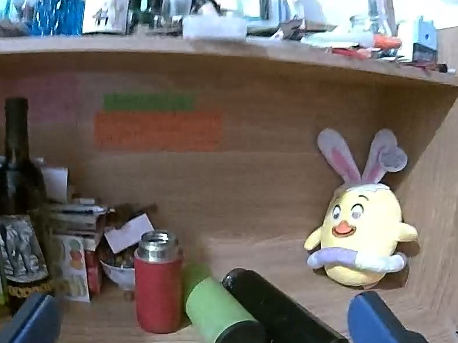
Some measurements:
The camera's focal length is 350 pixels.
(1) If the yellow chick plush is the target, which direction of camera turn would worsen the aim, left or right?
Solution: Left.
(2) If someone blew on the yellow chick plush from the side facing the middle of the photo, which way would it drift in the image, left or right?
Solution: Right.
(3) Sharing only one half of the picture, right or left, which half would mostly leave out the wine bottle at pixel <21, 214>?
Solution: Right.
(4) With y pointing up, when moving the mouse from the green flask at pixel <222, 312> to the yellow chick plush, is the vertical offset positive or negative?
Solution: Positive.
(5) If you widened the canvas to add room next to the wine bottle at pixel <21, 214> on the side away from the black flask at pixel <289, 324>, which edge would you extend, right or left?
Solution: Left.
